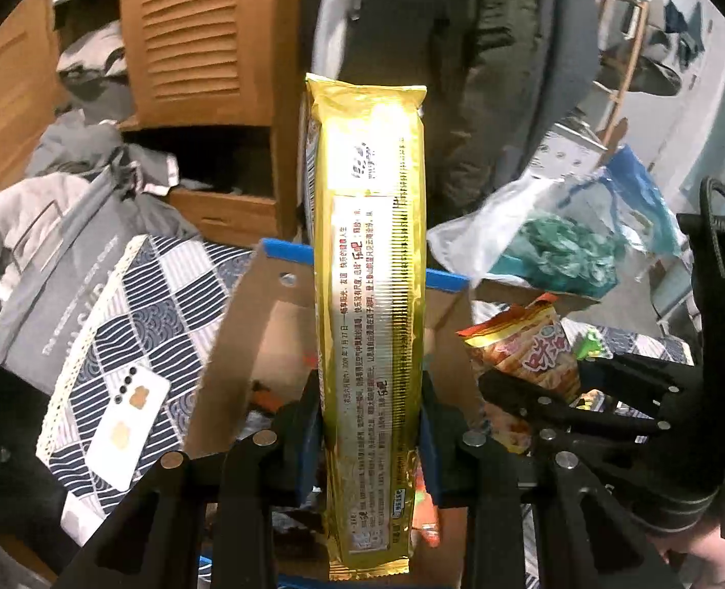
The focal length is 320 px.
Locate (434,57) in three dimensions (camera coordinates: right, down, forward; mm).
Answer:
(116, -388, 396)

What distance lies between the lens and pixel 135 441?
0.863 feet

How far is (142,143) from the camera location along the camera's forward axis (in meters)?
0.66

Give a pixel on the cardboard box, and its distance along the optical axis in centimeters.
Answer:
[246,342], 31.0 centimeters

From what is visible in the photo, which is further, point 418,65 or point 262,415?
point 418,65

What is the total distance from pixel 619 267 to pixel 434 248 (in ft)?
1.32

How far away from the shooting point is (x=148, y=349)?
1.099 feet

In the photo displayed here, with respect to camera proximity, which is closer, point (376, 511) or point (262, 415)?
point (376, 511)

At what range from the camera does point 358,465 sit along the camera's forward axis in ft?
0.30

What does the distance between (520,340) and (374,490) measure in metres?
0.11

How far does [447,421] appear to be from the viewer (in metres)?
0.09

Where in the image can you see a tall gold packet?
(371,280)

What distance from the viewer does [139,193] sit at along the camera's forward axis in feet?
2.23

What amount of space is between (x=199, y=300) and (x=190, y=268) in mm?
59

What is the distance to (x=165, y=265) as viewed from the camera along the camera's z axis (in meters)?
0.41

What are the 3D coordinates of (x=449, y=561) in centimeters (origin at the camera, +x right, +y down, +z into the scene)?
(7.0, 21.8, 18.0)

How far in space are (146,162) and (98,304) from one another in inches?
21.02

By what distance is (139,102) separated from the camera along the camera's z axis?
496 mm

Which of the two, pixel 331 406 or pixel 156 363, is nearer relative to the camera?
pixel 331 406
